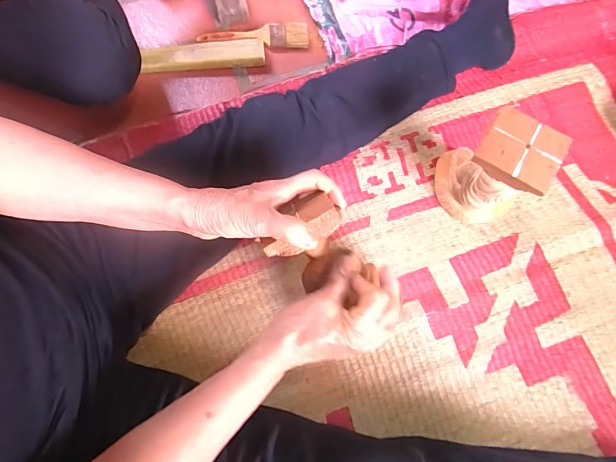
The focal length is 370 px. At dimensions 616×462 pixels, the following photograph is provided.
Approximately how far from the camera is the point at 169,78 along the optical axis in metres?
0.59

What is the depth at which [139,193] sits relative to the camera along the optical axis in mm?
324

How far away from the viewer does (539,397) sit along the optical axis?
18.20 inches

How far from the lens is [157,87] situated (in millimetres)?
587

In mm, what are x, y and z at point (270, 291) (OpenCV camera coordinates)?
(-51, 81, 504)

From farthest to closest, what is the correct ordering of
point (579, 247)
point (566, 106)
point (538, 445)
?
point (566, 106), point (579, 247), point (538, 445)

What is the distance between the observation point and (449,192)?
511 mm

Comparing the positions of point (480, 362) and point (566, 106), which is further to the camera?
point (566, 106)

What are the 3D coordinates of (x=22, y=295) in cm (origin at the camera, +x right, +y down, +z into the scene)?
(-22.3, 5.0, 29.1)

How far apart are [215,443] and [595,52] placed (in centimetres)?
75.8

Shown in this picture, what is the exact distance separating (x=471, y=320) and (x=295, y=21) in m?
0.54

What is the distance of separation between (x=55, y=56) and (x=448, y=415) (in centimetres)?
65.3

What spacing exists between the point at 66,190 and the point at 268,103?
246mm

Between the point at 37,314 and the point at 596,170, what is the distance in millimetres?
706

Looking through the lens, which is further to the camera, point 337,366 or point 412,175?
point 412,175

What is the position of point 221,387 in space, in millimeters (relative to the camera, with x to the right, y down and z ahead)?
(-71, 129, 307)

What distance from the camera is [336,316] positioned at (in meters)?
0.33

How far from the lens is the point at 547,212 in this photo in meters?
0.53

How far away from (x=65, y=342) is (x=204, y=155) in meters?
0.23

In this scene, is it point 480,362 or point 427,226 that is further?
point 427,226

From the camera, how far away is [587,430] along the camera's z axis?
0.45 meters

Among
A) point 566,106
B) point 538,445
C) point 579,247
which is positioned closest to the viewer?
point 538,445

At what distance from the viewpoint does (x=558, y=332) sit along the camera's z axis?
485 mm
